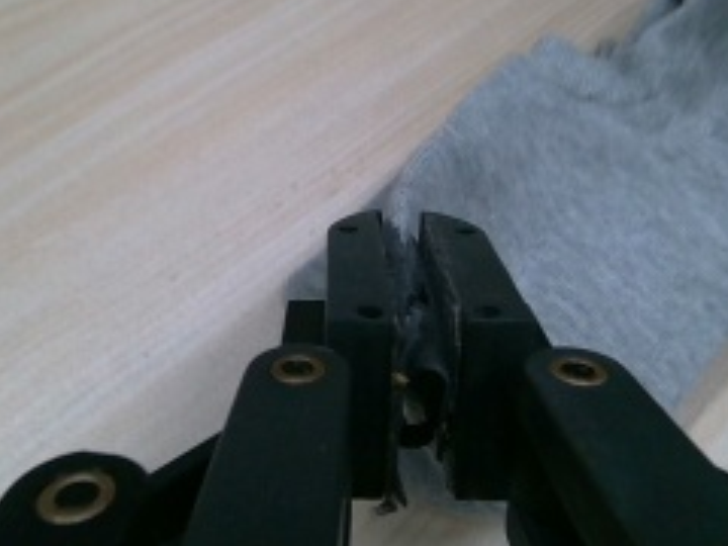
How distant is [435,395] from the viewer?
3.22 inches

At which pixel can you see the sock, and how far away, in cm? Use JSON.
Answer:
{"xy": [641, 204], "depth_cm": 14.7}

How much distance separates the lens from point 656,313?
132 millimetres

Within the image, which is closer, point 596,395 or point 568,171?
point 596,395

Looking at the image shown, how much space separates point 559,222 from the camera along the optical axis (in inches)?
5.57

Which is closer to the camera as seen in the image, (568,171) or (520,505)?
(520,505)

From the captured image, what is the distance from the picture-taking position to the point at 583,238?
0.139 meters

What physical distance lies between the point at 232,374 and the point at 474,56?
122mm

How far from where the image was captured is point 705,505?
0.050m

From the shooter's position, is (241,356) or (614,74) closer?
(241,356)

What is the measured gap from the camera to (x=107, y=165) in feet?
0.532

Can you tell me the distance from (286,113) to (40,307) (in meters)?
0.080

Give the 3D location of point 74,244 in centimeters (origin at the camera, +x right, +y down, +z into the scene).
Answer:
(-6.7, -0.7, 15.0)

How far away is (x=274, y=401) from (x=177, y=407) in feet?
0.256

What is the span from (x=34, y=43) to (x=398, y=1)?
0.364ft

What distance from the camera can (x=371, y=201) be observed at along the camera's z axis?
16.5 centimetres

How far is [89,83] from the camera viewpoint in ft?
0.573

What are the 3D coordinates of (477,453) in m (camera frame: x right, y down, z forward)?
(0.013, 0.020, 0.076)
